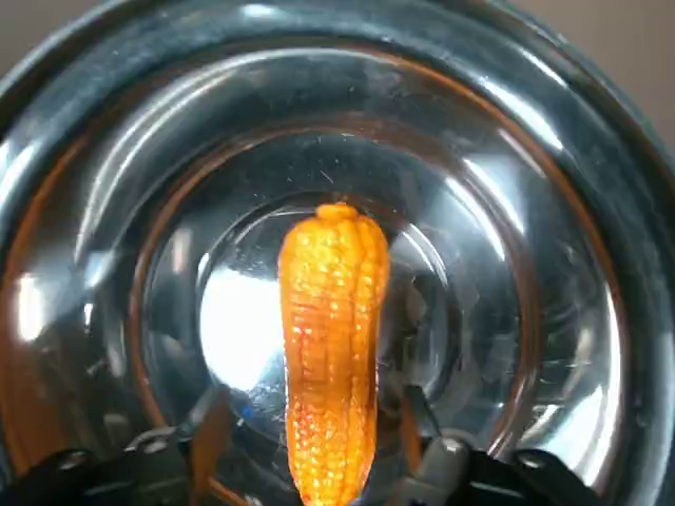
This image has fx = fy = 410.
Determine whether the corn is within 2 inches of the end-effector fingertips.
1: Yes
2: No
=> 1
